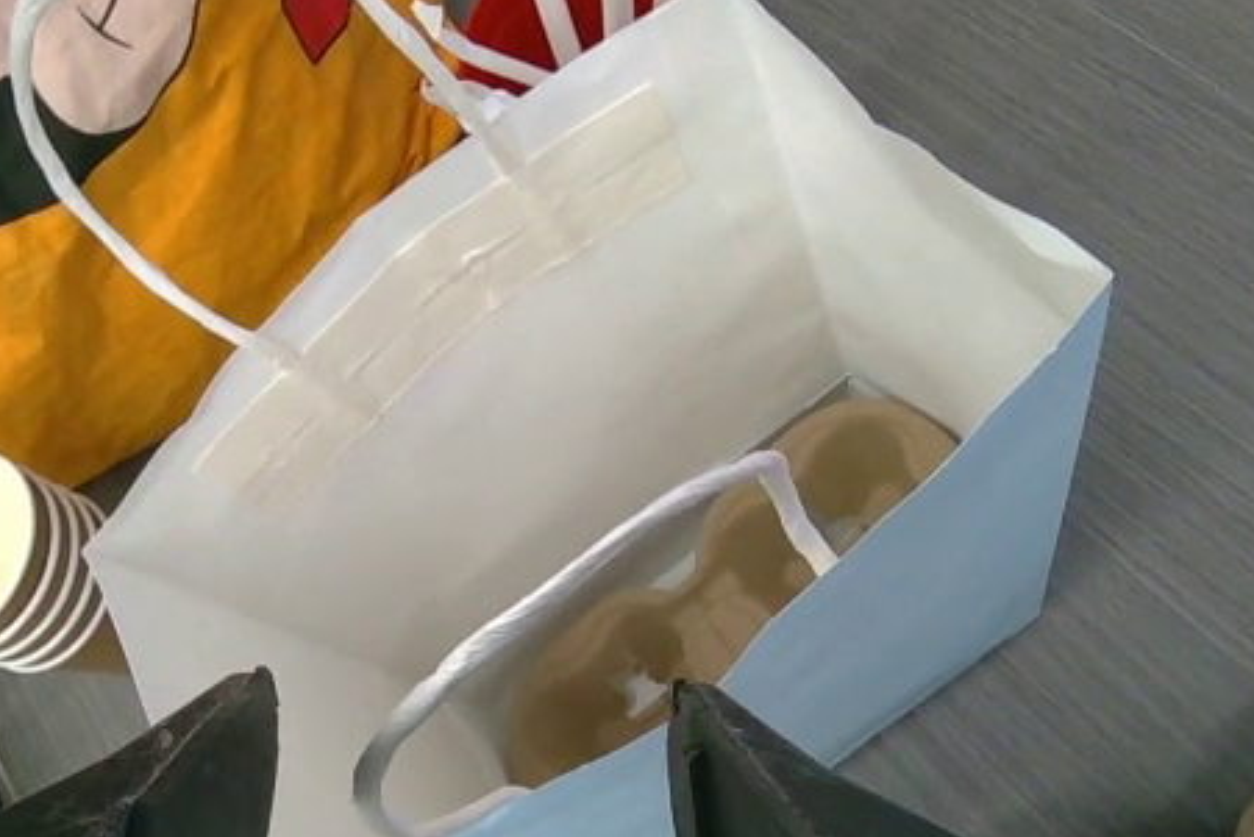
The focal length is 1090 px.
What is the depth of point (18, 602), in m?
0.458
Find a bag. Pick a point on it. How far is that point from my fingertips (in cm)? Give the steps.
Where the fingertips would meet: at (464, 703), depth ≈ 14.9 cm
Bag: at (682, 240), depth ≈ 31.5 cm
Forward = object depth − fingertip depth = 31.5 − 14.9 = 16.6 cm
Right of the fingertips ≈ 6.0 cm
Down from the fingertips ≈ -11.4 cm
Straight-line distance = √(forward² + right² + down²) = √(16.6² + 6.0² + (-11.4)²) = 21.0 cm
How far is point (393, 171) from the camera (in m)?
0.578
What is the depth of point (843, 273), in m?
0.338
